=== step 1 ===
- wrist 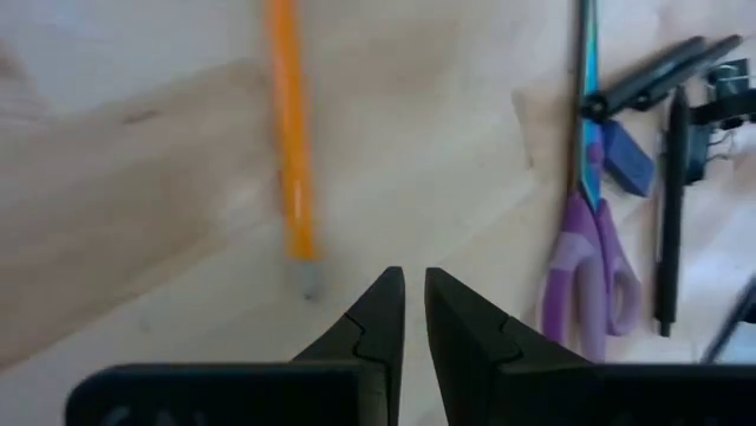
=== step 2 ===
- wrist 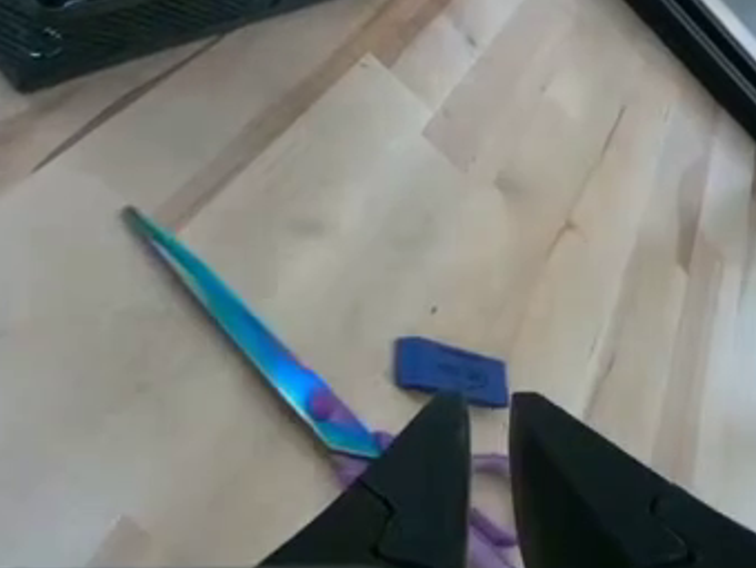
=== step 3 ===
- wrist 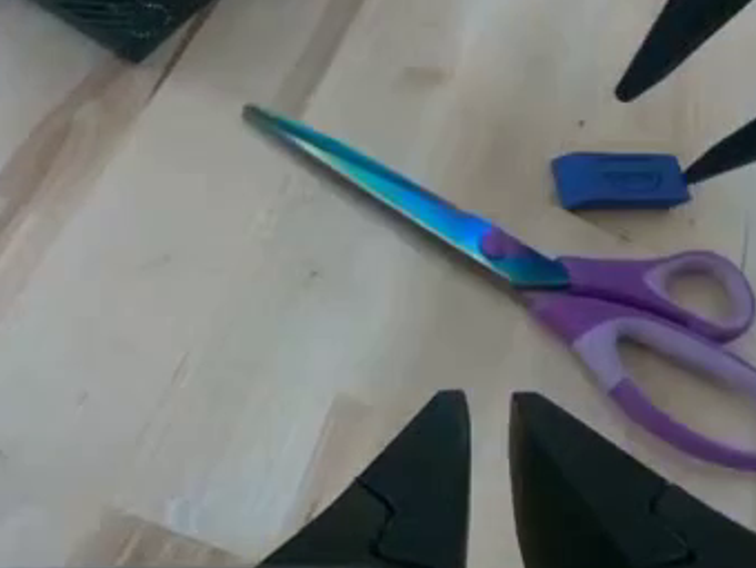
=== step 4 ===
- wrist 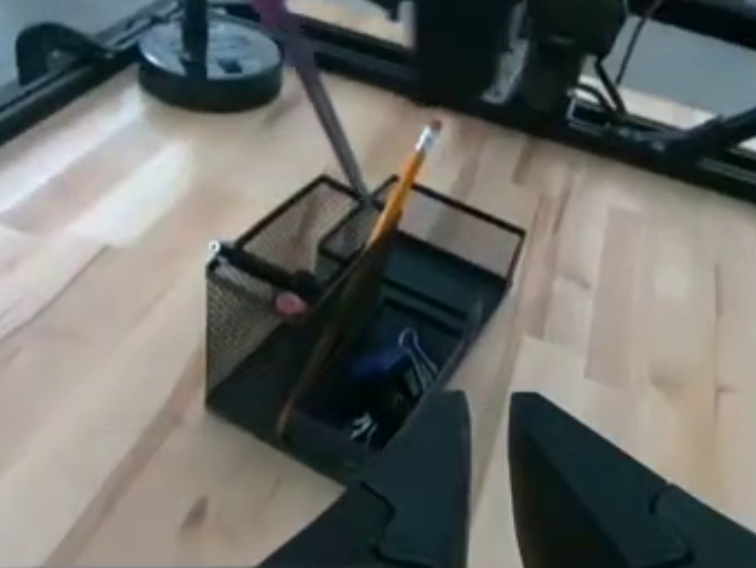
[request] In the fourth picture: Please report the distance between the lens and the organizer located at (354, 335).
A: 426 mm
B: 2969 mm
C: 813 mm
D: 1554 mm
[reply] A
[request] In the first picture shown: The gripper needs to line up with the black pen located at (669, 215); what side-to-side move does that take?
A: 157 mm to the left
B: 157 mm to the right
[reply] B
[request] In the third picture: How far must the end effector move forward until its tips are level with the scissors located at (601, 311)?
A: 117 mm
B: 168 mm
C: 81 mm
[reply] A
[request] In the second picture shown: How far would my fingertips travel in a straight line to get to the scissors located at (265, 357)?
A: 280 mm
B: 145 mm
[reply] B
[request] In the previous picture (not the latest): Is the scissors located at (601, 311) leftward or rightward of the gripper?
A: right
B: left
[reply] A
